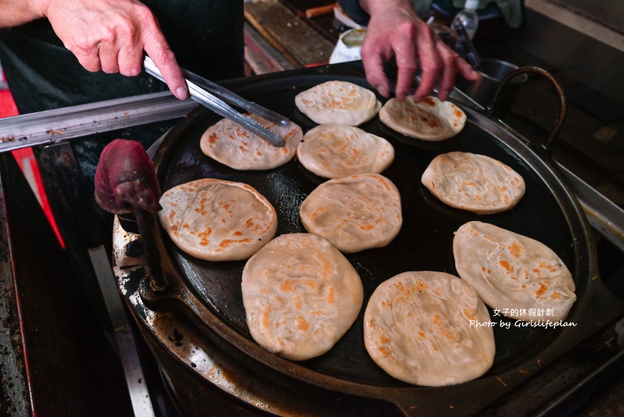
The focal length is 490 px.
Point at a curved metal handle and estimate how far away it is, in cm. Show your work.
Location: (555, 85)
Edge pixels: (506, 75), (563, 121)
Apparent size = √((563 − 506)² + (121 − 75)²) = 73 px
True size ≈ 8.7 cm
Depth = focal length × true size ÷ apparent size = 490 × 8.7 ÷ 73 = 58.4 cm
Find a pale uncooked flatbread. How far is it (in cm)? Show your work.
Location: (428, 330)
Edge pixels: (366, 306), (493, 354)
Apparent size = √((493 − 366)² + (354 − 306)²) = 136 px
True size ≈ 12.8 cm
Depth = focal length × true size ÷ apparent size = 490 × 12.8 ÷ 136 = 46.1 cm
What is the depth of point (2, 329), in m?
0.45
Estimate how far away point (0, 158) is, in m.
0.55
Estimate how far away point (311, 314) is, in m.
0.45
